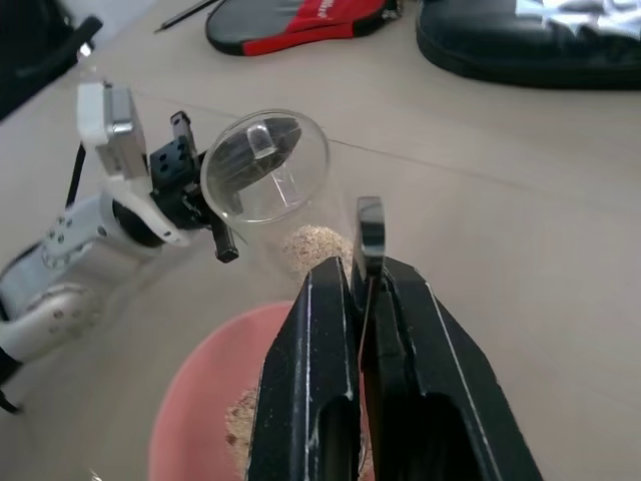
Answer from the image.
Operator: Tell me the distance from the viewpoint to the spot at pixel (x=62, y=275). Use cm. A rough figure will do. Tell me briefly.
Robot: 25 centimeters or so.
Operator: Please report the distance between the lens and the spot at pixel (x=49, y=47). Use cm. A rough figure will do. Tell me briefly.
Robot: Maybe 93 centimeters.
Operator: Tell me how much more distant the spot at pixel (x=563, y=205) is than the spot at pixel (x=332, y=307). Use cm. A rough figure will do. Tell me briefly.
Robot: Approximately 19 centimeters.
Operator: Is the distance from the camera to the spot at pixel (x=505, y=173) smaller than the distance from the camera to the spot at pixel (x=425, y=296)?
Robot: no
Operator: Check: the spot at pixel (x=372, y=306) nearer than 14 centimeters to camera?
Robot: yes
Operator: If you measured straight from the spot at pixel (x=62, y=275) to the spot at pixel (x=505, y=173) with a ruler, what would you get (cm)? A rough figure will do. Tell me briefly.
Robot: About 31 centimeters apart.
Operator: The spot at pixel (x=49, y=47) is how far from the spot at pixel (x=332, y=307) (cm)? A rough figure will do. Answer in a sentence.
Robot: The distance is about 117 centimeters.
